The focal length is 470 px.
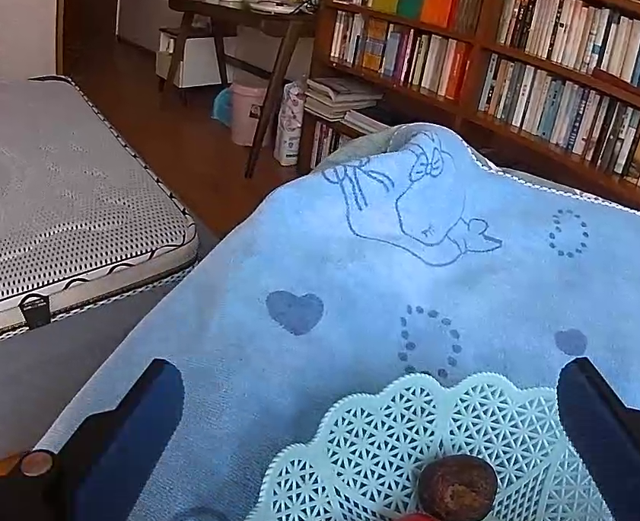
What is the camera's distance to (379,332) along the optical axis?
297 mm

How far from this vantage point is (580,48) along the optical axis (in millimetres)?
1152

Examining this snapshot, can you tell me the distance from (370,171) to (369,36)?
5.431 feet

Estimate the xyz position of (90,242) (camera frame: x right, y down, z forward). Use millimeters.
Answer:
(-506, -33, 946)

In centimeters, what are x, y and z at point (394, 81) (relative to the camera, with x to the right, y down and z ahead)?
(28.3, -69.4, 171.6)

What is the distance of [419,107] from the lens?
1.728m

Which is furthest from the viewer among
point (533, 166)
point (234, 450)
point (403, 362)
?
point (533, 166)

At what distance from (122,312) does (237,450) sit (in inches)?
33.99

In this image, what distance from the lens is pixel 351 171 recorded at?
360 millimetres

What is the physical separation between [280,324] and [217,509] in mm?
111

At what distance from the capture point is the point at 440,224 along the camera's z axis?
418mm

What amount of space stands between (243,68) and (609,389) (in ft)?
10.132

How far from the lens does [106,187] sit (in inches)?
45.02

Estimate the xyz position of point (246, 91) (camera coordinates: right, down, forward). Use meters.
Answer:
(-0.409, -0.904, 2.405)

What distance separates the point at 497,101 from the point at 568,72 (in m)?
0.303

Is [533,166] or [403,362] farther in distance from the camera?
[533,166]

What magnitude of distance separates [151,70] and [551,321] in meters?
3.892

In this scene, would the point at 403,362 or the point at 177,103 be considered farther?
the point at 177,103

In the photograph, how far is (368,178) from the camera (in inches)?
14.21

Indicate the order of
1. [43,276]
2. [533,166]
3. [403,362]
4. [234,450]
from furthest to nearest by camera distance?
[533,166] > [43,276] > [403,362] > [234,450]

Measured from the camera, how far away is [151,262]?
3.192 ft

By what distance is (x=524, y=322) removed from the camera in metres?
0.346

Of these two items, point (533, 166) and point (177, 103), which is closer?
point (533, 166)
